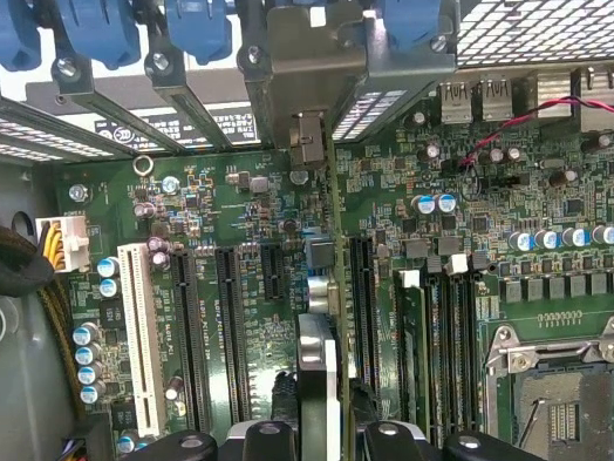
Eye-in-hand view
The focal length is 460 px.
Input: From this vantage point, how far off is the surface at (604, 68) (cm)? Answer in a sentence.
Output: The estimated depth of the surface at (604, 68) from the camera is 18.7 centimetres.
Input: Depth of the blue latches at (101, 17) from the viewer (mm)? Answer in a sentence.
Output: The camera sees the blue latches at (101, 17) at a depth of 86 millimetres.
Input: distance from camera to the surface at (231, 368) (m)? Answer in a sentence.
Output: Looking through the camera, the surface at (231, 368) is about 0.213 metres away.
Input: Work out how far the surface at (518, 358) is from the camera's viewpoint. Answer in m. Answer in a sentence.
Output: The depth of the surface at (518, 358) is 0.220 metres.
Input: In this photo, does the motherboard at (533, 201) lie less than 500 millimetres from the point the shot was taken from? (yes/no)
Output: yes
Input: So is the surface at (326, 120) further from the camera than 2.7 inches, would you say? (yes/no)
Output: yes
